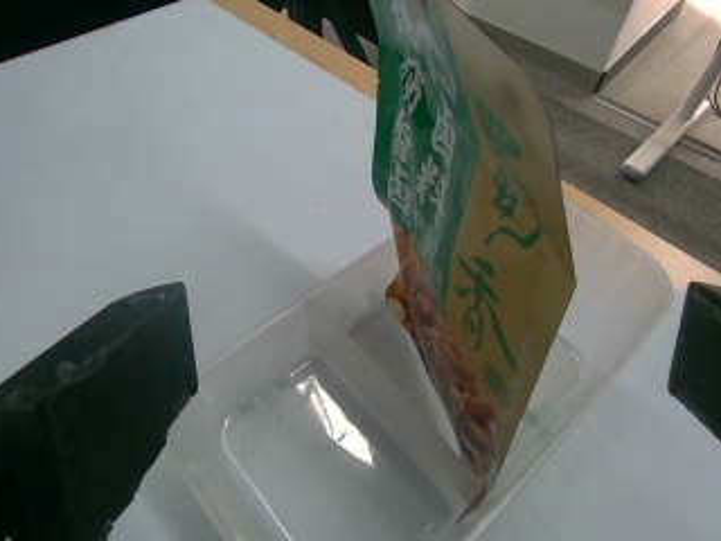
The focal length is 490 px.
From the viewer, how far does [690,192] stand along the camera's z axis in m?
1.33

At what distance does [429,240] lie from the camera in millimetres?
204

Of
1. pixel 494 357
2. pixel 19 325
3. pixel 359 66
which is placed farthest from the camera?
pixel 359 66

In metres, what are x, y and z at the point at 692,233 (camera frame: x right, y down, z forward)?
(0.879, -0.099, 1.239)

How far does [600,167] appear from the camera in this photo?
1.37m

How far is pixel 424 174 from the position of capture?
20.0 cm

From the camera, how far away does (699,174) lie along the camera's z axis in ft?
4.48

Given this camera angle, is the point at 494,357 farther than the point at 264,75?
No

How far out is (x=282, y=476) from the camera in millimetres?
273

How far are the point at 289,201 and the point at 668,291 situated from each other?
0.27 m

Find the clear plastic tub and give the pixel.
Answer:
(253, 451)

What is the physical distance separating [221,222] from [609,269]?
27.3 centimetres

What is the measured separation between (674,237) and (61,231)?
1348 millimetres

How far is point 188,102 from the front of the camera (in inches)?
18.31

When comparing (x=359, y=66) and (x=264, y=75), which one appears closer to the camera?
(x=264, y=75)

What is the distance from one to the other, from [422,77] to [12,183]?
373 millimetres

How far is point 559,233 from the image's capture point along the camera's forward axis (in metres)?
0.11

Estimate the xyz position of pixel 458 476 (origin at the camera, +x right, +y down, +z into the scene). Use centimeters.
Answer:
(4.7, 9.9, 23.3)
